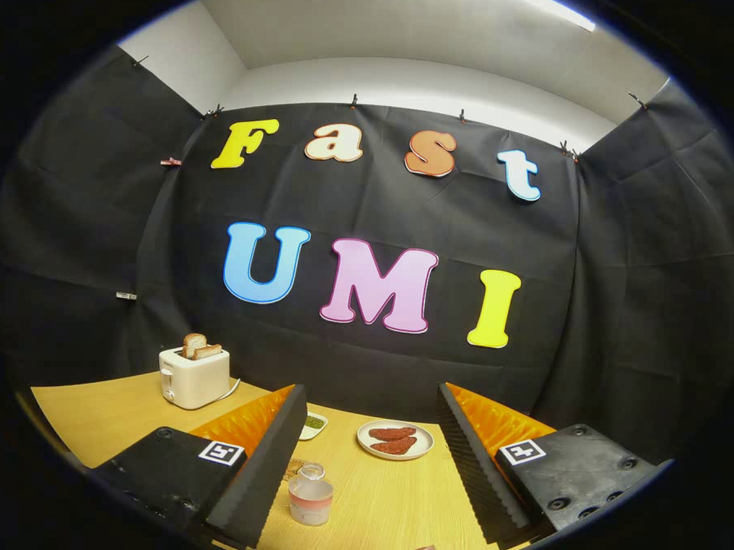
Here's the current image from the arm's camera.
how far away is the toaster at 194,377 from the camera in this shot 52.0 cm.
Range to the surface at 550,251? 79.0 cm.
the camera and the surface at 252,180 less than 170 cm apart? Yes.
